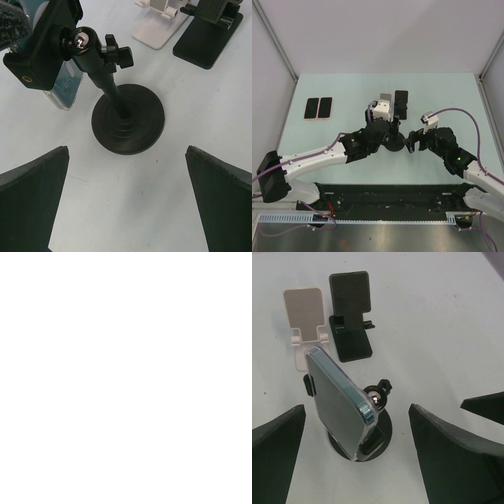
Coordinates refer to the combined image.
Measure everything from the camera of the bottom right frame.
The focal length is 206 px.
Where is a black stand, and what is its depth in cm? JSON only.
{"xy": [351, 315], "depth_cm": 36.2}
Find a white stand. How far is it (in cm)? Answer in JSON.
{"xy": [307, 320], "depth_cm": 35.0}
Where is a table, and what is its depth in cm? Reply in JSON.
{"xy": [442, 320], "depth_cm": 48.0}
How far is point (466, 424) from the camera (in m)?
0.386
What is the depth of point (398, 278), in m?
0.520
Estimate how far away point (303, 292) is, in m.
0.322
